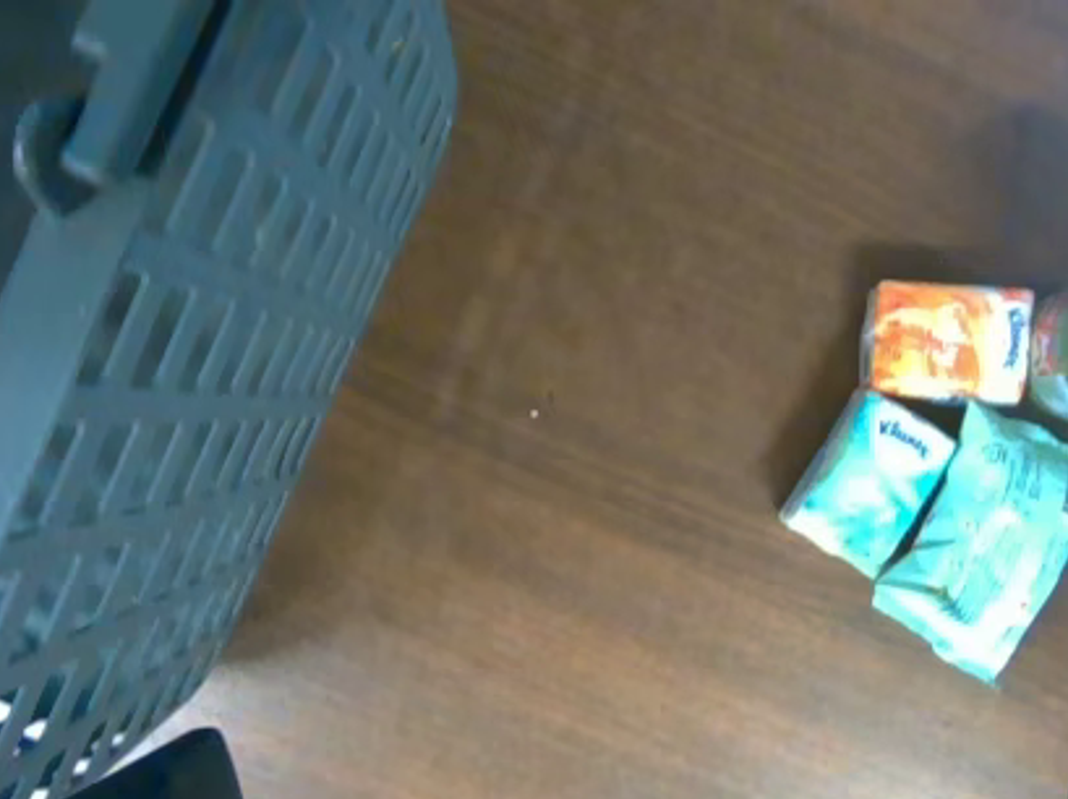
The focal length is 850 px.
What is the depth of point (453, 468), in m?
0.42
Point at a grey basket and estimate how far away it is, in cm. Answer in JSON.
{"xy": [61, 486], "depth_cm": 19.2}
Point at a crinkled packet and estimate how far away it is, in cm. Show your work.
Location: (964, 588)
Endpoints: (932, 648), (1044, 432)
Size in the image = √((1044 − 932)² + (648 − 432)²) = 243 px
True size ≈ 11.3 cm
Distance = focal length × true size ÷ size in the image = 850 × 11.3 ÷ 243 = 39.5 cm
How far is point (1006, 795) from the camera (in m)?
0.43
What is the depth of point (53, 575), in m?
0.21
